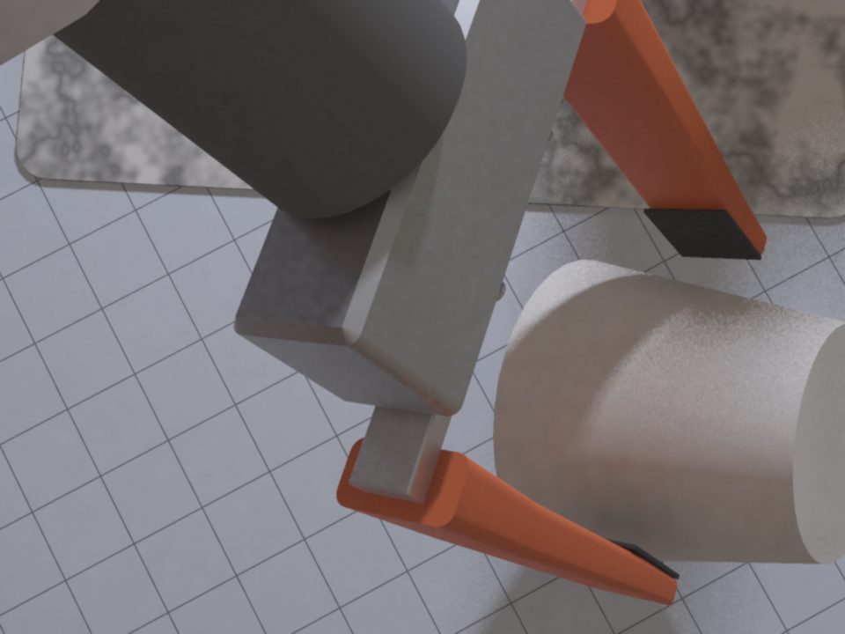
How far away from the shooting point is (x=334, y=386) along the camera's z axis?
0.238m

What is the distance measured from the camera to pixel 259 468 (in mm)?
420

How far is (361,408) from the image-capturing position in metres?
0.423

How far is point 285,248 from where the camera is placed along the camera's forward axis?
22.3cm

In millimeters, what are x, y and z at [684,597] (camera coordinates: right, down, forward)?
(87, 93, 414)

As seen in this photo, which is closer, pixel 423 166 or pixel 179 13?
pixel 179 13

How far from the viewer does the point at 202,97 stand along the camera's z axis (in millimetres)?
187

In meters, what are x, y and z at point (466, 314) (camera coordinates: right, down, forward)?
(0.008, 0.000, 0.229)

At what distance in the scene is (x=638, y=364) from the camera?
31.7cm

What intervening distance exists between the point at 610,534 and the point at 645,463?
2.8cm

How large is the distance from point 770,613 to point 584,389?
14.2 centimetres

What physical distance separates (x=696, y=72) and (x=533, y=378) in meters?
0.162

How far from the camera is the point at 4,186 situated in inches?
17.04

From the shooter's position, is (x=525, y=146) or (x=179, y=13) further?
(x=525, y=146)

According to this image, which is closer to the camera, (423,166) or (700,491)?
(423,166)

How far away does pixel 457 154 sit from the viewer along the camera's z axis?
0.224m

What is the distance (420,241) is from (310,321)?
2.4cm
